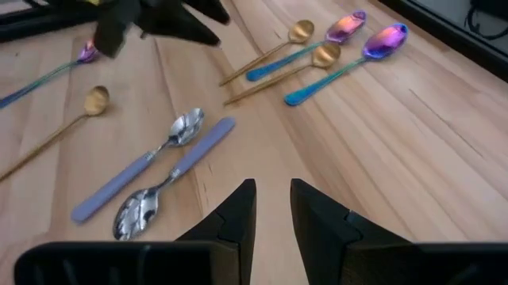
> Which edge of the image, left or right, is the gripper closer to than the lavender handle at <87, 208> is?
Right
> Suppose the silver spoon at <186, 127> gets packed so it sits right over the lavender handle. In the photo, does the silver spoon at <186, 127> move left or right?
Left
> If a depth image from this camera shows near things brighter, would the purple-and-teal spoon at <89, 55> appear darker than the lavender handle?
Yes
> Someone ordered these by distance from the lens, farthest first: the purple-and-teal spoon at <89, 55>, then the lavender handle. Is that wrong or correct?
Correct
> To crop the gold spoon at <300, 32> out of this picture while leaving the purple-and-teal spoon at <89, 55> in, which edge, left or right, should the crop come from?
Right
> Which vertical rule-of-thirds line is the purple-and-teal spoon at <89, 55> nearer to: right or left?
Left
